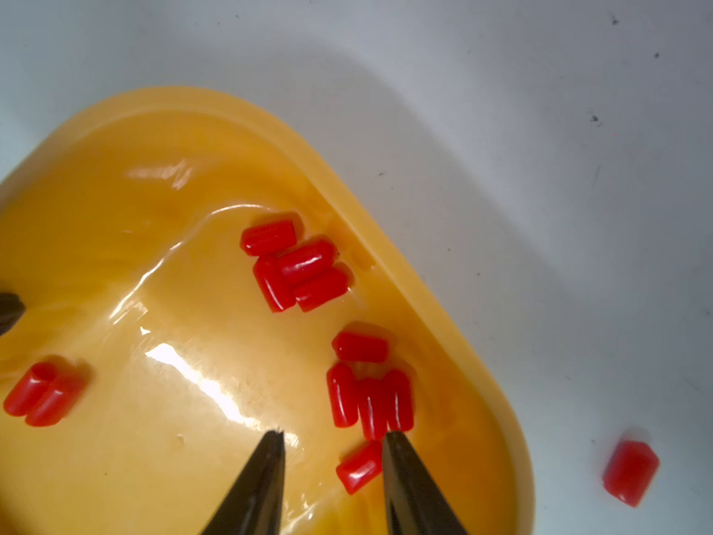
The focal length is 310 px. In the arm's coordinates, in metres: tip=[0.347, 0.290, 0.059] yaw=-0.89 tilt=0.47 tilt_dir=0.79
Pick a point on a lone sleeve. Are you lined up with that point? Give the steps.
Lone sleeve: pixel (631, 473)
Going straight down, the gripper lands at: (333, 395)
Error right in the picture: about 0.128 m
Error up in the picture: about -0.028 m
Picture right, in the arm's axes = (cos(yaw), sin(yaw)) = (cos(-0.89), sin(-0.89)) = (0.629, -0.777)
Picture up, in the arm's axes = (-sin(yaw), cos(yaw)) = (0.777, 0.629)
Move = error right * picture right + error up * picture up = 0.128 * (0.629, -0.777) + (-0.028) * (0.777, 0.629) = (0.059, -0.117) m
New position = tip + move = (0.347, 0.290) + (0.059, -0.117) = (0.406, 0.173) m
Distance to move = sqrt(0.059^2 + (-0.117)^2) = 0.131 m
Lined up (within 0.02 m)? 0.131 >= 0.02, so no
